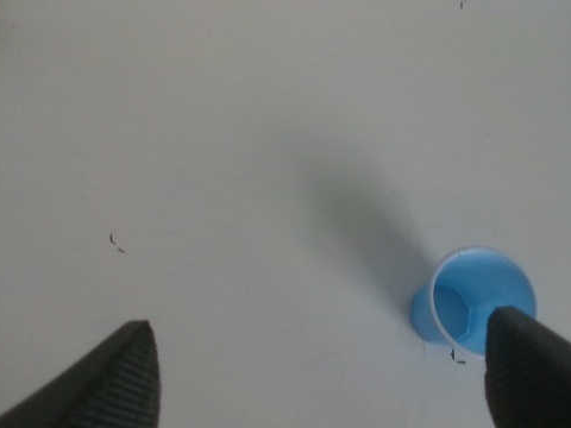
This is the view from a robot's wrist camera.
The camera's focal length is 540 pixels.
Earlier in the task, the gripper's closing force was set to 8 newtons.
Q: Find the real distance, not the image one, between the cup @ (474, 297) and the point at (397, 69).
A: approx. 20.6 centimetres
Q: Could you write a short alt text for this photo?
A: A wrist camera looks down at a blue object near the dark gripper fingers on a pale surface.
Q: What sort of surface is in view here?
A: A plain, light grey surface with small dark marks
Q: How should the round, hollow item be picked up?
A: Gently by its side or rim, without squeezing hard
Q: How far is the cup @ (474, 297) from where the picture was taken?
A: approx. 38.6 centimetres
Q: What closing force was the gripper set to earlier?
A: The gripper's closing force was set to 8 newtons.
